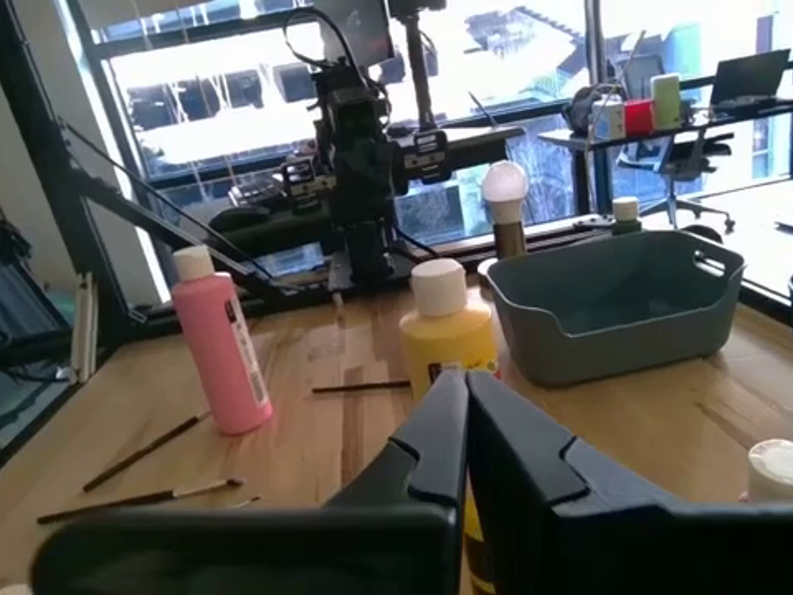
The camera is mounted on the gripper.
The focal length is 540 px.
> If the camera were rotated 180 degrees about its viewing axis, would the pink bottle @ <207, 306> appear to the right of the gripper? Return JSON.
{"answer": "yes"}
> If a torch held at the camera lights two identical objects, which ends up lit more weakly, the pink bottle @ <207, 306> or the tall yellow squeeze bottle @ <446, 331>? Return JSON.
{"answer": "the pink bottle"}
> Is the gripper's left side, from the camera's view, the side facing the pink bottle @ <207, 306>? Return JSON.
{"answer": "yes"}
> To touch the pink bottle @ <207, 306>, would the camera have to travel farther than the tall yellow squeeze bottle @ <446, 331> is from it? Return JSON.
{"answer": "yes"}
